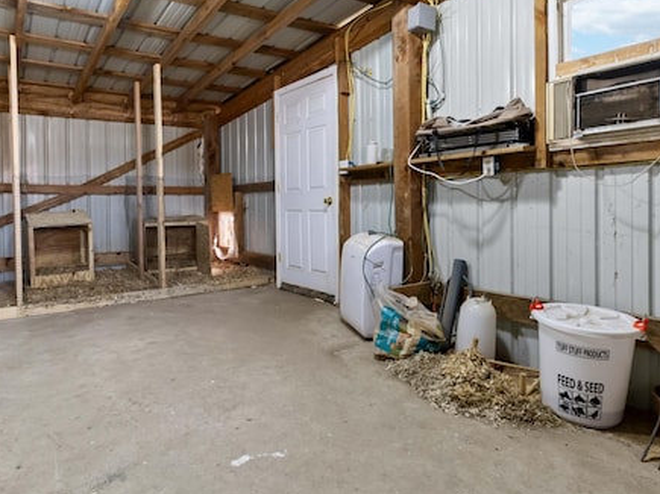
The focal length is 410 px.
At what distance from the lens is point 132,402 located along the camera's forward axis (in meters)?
1.98

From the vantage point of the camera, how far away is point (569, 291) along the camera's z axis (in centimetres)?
251

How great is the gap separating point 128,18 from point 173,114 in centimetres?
274

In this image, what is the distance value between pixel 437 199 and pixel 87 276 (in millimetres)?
4031

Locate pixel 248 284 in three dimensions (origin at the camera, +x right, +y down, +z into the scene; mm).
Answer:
(-1037, 455, 4923)

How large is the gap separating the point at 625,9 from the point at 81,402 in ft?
11.1

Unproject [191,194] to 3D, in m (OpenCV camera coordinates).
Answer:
(-2.32, -0.87, 6.45)

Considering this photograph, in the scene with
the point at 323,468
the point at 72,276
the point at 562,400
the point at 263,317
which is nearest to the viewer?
the point at 323,468

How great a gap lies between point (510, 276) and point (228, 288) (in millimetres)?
3053

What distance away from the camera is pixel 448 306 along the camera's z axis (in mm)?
2970

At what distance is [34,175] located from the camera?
5051 millimetres

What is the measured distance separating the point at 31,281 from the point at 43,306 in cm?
100

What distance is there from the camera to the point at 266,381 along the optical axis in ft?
7.61

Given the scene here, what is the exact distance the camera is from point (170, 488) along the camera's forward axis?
55.3 inches

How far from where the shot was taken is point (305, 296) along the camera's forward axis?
4.53 m

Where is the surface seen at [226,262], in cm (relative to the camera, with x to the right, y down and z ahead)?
(-167, 25, 629)

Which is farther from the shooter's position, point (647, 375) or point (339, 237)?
point (339, 237)

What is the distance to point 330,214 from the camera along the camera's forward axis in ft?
13.7

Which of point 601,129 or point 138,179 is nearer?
point 601,129

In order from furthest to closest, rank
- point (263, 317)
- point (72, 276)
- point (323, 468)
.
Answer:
point (72, 276)
point (263, 317)
point (323, 468)

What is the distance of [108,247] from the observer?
5639mm

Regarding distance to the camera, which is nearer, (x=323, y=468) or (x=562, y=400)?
(x=323, y=468)

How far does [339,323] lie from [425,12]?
2.51 metres
